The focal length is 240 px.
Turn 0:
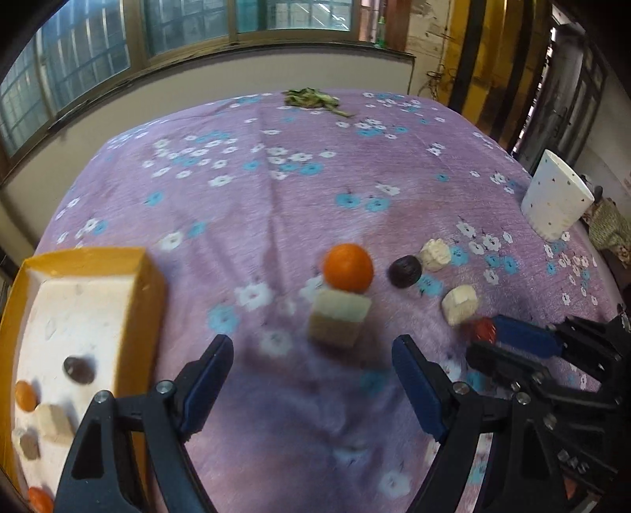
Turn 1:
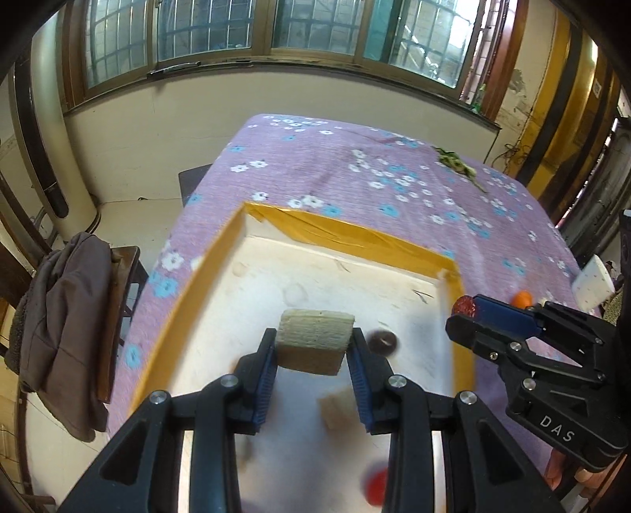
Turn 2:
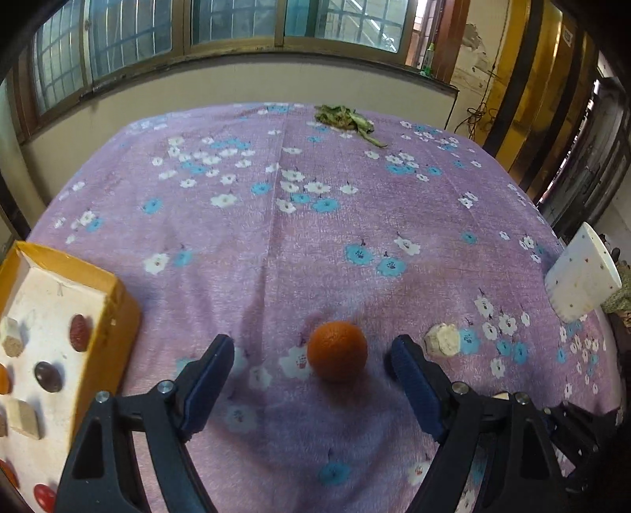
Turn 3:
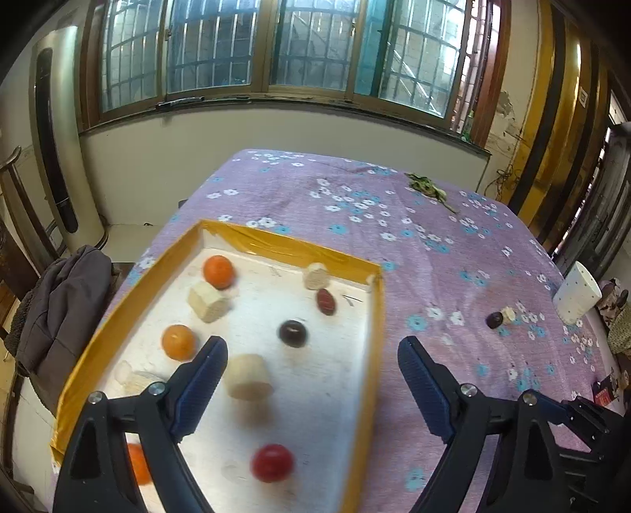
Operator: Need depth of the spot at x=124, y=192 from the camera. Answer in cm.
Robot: Around 127.5 centimetres
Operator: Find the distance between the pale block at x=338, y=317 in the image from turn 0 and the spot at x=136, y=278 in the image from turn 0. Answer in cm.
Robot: Around 12.9 centimetres
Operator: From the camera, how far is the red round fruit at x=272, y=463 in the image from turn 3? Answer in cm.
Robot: Around 12.4 centimetres
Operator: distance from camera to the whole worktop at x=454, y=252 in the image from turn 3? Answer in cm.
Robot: Around 36.8 centimetres
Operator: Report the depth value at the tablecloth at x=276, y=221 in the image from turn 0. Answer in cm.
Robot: Around 20.4 centimetres
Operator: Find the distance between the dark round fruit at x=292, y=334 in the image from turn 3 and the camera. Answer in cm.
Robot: Around 21.0 centimetres
